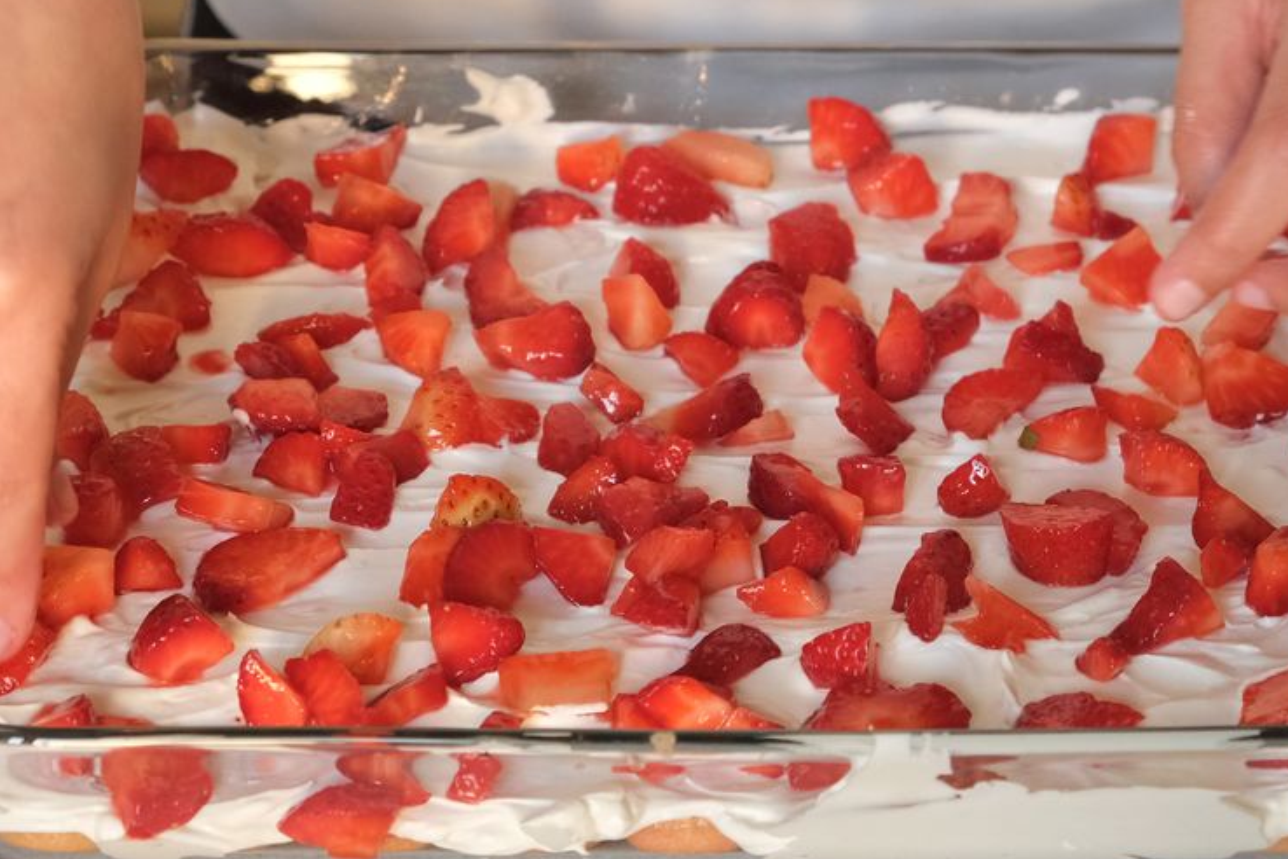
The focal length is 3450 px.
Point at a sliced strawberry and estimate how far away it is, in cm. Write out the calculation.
Location: (892, 709)
Edges: (808, 716), (967, 707)
Span in the image = √((967 - 808)² + (716 - 707)²) = 159 px
Real span ≈ 2.9 cm
Distance = focal length · real span / span in the image = 3450 · 2.9 / 159 = 62.9 cm
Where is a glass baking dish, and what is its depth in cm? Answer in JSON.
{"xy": [959, 779], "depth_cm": 61.5}
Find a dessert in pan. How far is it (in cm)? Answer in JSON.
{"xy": [798, 503], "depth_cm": 68.8}
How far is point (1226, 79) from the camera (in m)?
0.663
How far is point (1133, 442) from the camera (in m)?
0.709
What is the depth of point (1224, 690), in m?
0.650
